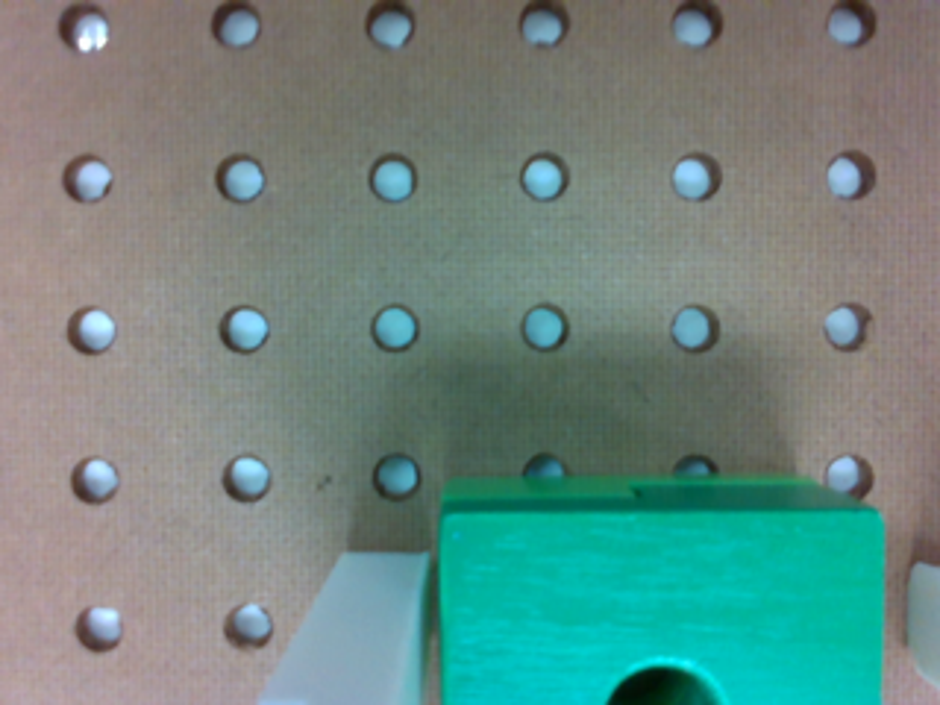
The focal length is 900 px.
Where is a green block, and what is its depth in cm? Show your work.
Location: (594, 591)
Endpoints: (442, 591), (882, 591)
Apparent span = 882 − 442 = 440 px
True span ≈ 5.9 cm
Depth = focal length × true span / apparent span = 900 × 5.9 / 440 = 12.1 cm
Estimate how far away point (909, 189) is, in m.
0.150
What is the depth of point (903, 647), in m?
0.153
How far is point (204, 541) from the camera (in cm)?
15.3
